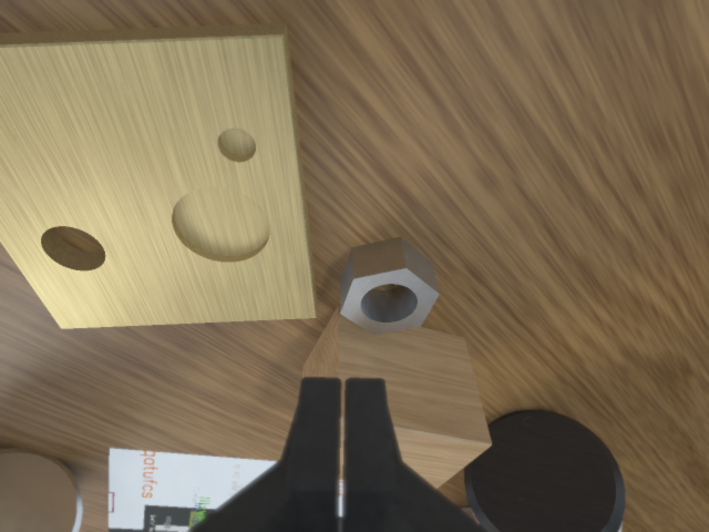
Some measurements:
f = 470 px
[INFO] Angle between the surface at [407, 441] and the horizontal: 0°
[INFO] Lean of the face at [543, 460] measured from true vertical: 0°
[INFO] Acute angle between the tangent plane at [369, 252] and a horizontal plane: 90°
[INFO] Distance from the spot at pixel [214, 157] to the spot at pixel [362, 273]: 6.1 centimeters
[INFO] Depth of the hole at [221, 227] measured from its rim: 0.3 centimeters
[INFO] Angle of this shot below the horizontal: 47°
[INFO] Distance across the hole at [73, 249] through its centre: 2.0 centimeters
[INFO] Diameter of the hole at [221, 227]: 3.1 centimeters
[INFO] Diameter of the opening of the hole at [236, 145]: 1.1 centimeters
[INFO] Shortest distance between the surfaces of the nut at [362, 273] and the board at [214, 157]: 0.9 centimeters
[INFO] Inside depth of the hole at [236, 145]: 0.4 centimeters
